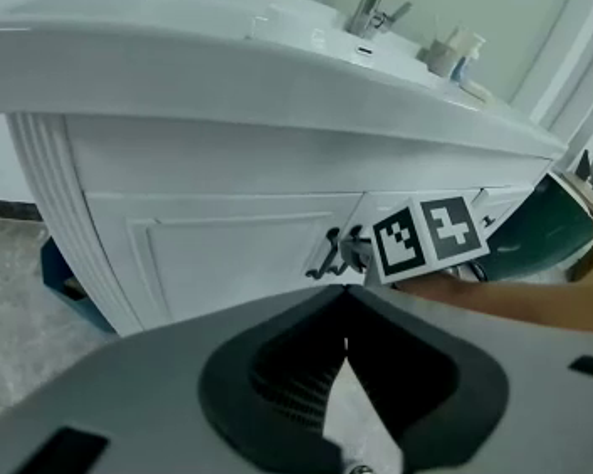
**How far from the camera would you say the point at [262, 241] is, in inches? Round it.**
13 inches.

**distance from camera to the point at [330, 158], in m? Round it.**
Around 0.23 meters.

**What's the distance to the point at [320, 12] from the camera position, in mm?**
Somewhere near 441 millimeters.

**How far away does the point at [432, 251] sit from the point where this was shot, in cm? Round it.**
Somewhere near 19 centimeters.

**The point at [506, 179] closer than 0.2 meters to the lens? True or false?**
False.

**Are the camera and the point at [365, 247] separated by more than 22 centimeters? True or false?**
True.

